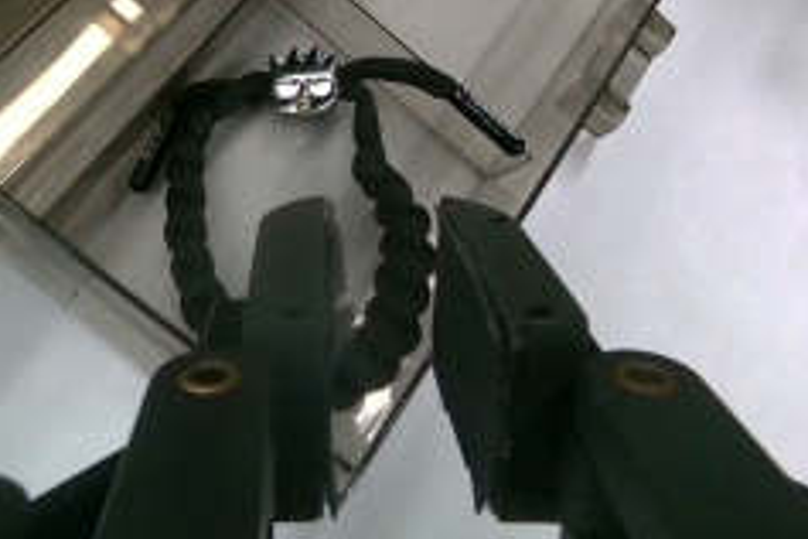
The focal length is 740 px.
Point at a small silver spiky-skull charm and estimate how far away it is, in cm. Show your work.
Position in the image: (308, 86)
Edges: (272, 85), (337, 78)
Size in pixels = √((337 - 272)² + (85 - 78)²) = 65 px
True size ≈ 1.3 cm
Depth = focal length · true size / size in pixels = 740 · 1.3 / 65 = 14.8 cm
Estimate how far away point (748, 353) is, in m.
0.177
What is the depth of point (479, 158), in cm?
16.9
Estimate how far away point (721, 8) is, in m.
0.199
